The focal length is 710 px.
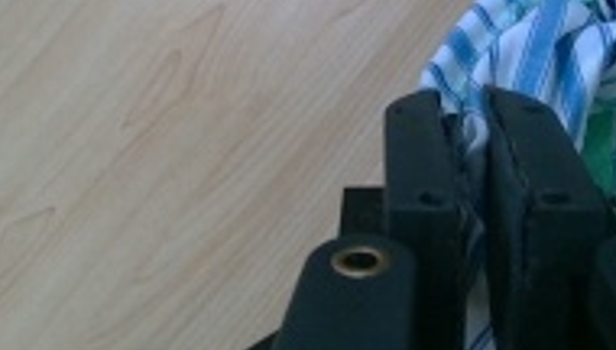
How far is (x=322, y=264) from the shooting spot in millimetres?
72

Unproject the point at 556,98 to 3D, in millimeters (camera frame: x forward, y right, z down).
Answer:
(95, 35, -11)

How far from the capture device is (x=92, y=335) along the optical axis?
239 mm

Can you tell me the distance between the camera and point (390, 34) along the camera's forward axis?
24.9cm

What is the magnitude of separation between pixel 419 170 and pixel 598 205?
0.021 metres

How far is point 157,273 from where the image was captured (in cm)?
24.0

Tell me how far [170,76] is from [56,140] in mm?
49

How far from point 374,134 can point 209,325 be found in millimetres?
79

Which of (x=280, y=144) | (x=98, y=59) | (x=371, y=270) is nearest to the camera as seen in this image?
(x=371, y=270)

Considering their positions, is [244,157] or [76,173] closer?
[244,157]

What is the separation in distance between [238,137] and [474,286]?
0.555 feet

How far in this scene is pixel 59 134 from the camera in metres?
0.281

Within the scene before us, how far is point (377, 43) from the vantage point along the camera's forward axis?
0.249 meters

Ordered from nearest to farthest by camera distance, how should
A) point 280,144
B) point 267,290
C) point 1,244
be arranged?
point 267,290 < point 280,144 < point 1,244

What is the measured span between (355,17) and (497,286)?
186 mm

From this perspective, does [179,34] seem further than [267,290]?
Yes

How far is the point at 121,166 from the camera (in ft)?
0.867

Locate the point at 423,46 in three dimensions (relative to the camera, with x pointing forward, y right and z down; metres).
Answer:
(0.242, 0.041, -0.045)

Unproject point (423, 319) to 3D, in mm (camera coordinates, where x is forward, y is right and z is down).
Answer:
(79, 13, 16)

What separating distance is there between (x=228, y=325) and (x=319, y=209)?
45 millimetres

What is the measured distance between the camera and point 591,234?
7.2cm

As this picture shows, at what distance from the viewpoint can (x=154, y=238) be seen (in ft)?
0.809

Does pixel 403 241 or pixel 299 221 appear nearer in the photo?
pixel 403 241
